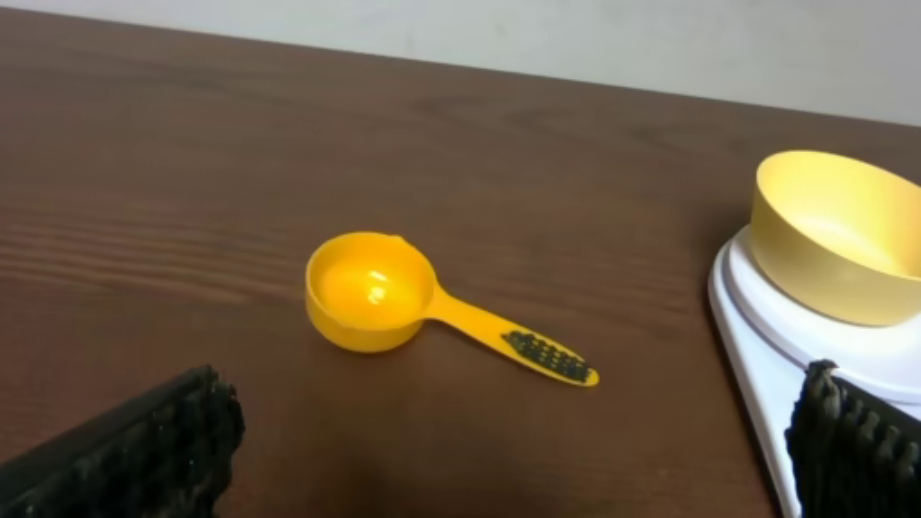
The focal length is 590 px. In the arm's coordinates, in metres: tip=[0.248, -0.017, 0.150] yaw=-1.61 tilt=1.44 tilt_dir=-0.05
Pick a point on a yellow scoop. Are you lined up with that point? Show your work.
Yellow scoop: at (378, 293)
Going straight down, the gripper lands: below the image
Error right in the image ≈ -0.055 m
Error up in the image ≈ 0.170 m
Image right, in the arm's axes = (cos(yaw), sin(yaw)) = (cos(-1.61), sin(-1.61)) = (-0.039, -0.999)
Image up, in the arm's axes = (-sin(yaw), cos(yaw)) = (0.999, -0.039)
Move = error right × image right + error up × image up = -0.055 × (-0.039, -0.999) + 0.170 × (0.999, -0.039) = (0.172, 0.048) m
Goal = tip + move = (0.248, -0.017) + (0.172, 0.048) = (0.420, 0.031) m
Distance to move = √(0.172² + 0.048²) = 0.179 m
Lined up (within 0.02 m)? 0.179 ≥ 0.02, so no
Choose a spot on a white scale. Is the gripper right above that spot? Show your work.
White scale: at (916, 363)
Going straight down, the gripper lands: below the image
Error right in the image ≈ 0.219 m
Error up in the image ≈ 0.138 m
Image right, in the arm's axes = (cos(yaw), sin(yaw)) = (cos(-1.61), sin(-1.61)) = (-0.039, -0.999)
Image up, in the arm's axes = (-sin(yaw), cos(yaw)) = (0.999, -0.039)
Move = error right × image right + error up × image up = 0.219 × (-0.039, -0.999) + 0.138 × (0.999, -0.039) = (0.129, -0.224) m
Goal = tip + move = (0.248, -0.017) + (0.129, -0.224) = (0.377, -0.241) m
Distance to move = √(0.129² + (-0.224)²) = 0.258 m
Lined up (within 0.02 m)? 0.258 ≥ 0.02, so no
